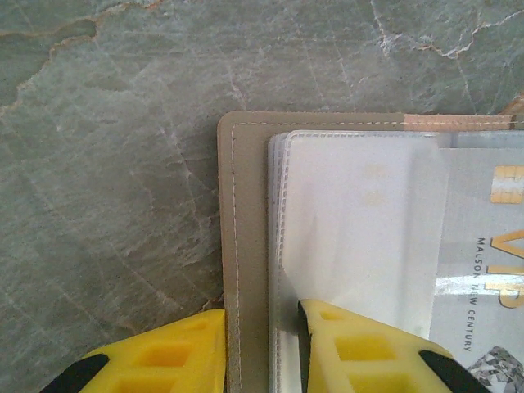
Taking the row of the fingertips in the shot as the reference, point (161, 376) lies below it.
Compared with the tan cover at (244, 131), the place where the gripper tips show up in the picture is lower.
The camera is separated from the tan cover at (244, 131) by 8.8 centimetres.
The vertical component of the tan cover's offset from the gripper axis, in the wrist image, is 5.0 centimetres up.
